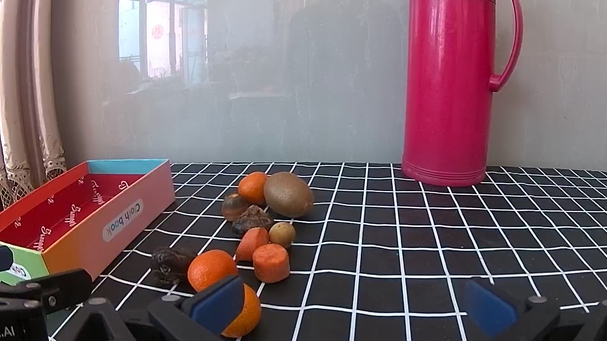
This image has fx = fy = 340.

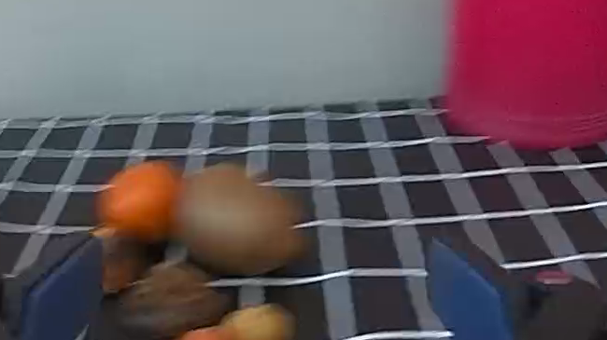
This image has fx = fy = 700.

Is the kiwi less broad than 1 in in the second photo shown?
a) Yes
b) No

b

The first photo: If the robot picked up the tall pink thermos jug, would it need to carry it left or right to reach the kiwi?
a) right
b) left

b

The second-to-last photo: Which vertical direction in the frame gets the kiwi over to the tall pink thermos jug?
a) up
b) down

a

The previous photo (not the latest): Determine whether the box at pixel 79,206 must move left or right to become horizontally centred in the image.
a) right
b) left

a

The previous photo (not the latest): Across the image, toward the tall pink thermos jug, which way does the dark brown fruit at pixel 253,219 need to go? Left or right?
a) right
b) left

a

